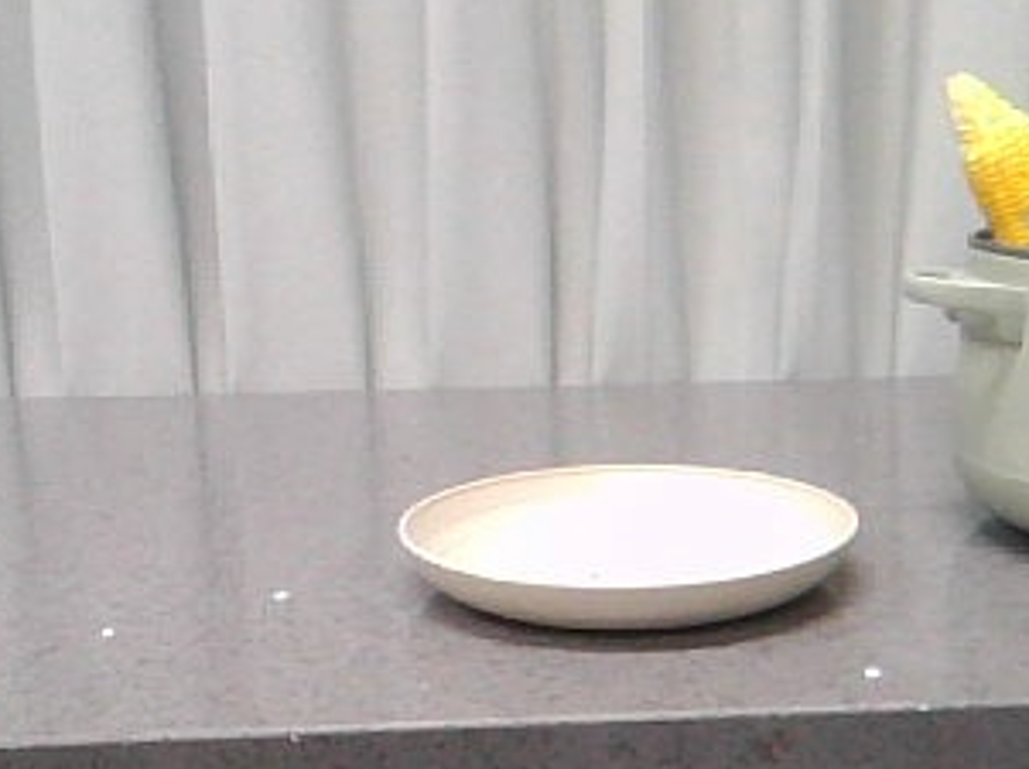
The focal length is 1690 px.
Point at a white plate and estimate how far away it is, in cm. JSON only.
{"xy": [613, 545], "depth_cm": 75.9}
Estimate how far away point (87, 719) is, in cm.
59.0
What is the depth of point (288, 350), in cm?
117.7
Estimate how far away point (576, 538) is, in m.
0.77
